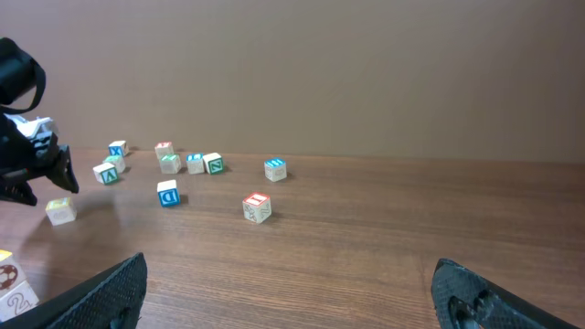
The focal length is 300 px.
If a pointer landed on the blue-faced cube at pixel 167,190 when it was meant for the pale cube at pixel 257,202, which direction would correct it, right or left? -> right
In the camera image, which way should you move to go from the pale cube at pixel 257,202 toward the blue-faced cube at pixel 167,190, right or left? -> left
